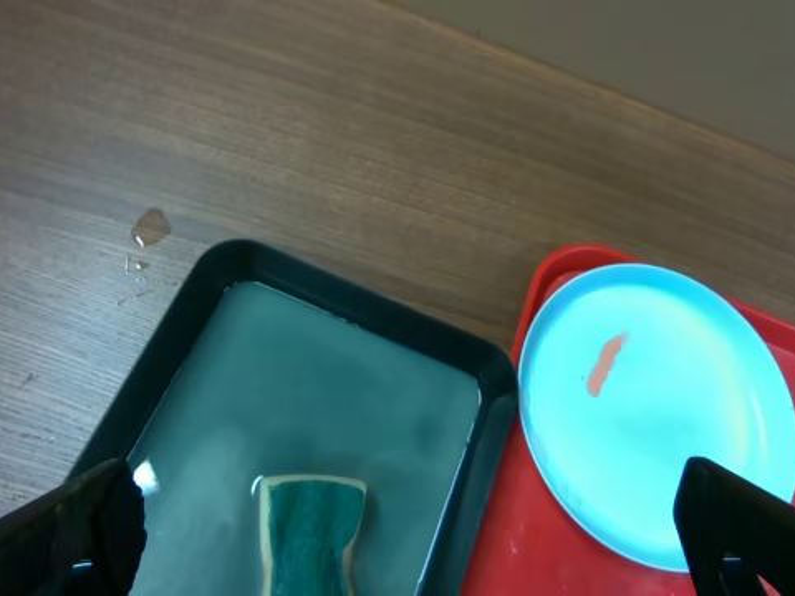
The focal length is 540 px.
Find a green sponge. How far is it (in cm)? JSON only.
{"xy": [312, 504], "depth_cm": 26.5}
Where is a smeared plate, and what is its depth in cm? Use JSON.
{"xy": [691, 399], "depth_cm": 34.9}
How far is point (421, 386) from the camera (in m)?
0.322
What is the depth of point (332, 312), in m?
0.327
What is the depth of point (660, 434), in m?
0.336
